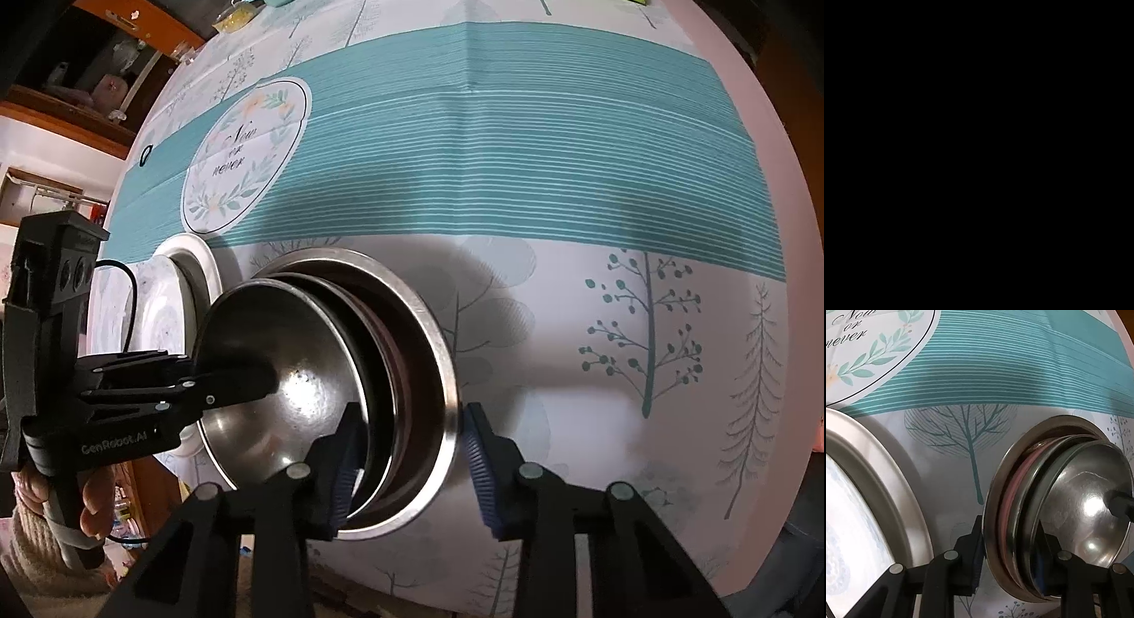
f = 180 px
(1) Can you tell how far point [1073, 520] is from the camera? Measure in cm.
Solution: Seen from the camera, point [1073, 520] lies at a depth of 12.9 cm.
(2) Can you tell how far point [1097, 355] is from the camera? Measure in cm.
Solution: Seen from the camera, point [1097, 355] lies at a depth of 21.0 cm.
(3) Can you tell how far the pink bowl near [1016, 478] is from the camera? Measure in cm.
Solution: Seen from the camera, the pink bowl near [1016, 478] lies at a depth of 9.2 cm.
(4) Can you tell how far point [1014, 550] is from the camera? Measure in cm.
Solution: Seen from the camera, point [1014, 550] lies at a depth of 8.3 cm.
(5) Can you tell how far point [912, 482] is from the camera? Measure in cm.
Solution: Seen from the camera, point [912, 482] lies at a depth of 13.3 cm.
